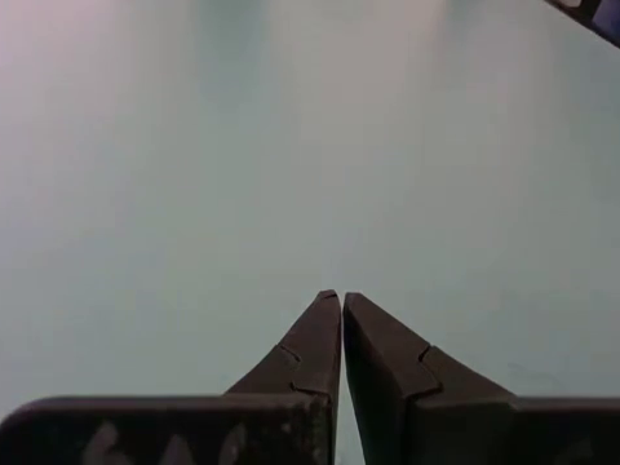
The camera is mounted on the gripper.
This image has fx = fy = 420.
[request] Is it the case that the spot at (314,346) is closer to the camera than the spot at (536,151)? Return a boolean.
[reply] True
[request] Quick check: how far is the spot at (295,231) from the spot at (528,309), in inches?
[reply] 4.5
[request] In this image, which is closer: the spot at (528,309) or the spot at (185,208)?
[reply] spot at (528,309)
[request] Tell me the distance between the spot at (314,346) and the spot at (536,151). Measure in inches.
[reply] 10.1
[request] Quick one: depth of the spot at (606,331), in inches?
[reply] 7.3
[request] From the camera, how far is the spot at (151,385), in inches?
[reply] 6.2
[request] Give me the direct distance from the spot at (185,208) to the spot at (606,331). Measure in inches.
[reply] 8.2
[request] If I'm looking through this camera, how far away is the spot at (295,231), in inches?
[reply] 8.4
